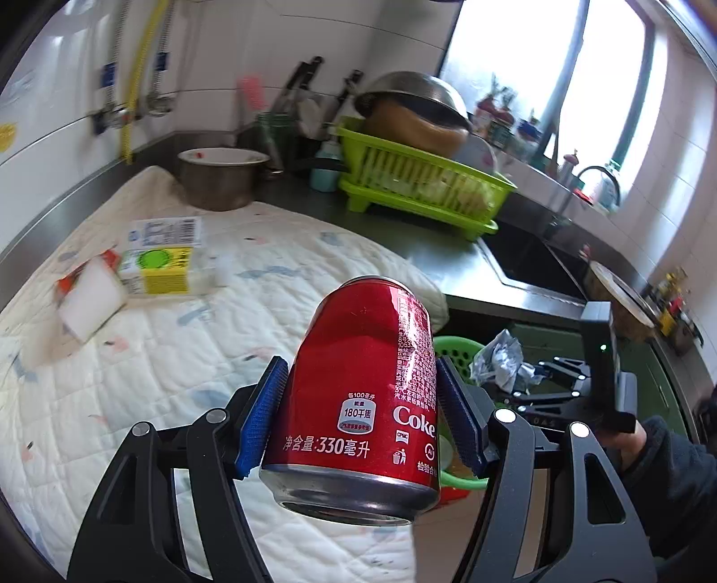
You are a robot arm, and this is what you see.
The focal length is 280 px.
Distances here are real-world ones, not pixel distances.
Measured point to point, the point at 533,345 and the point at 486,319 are 18.8cm apart.
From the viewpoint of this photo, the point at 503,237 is 91.4cm away.
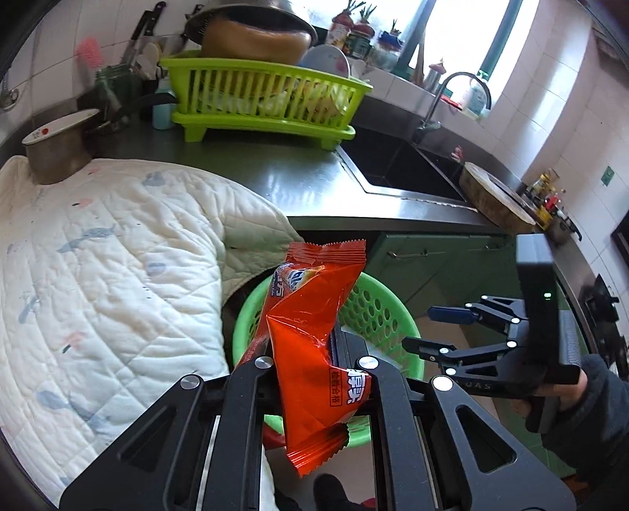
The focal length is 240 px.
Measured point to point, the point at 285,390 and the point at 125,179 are 38.1cm apart.
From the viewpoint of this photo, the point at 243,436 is 4.7cm away.
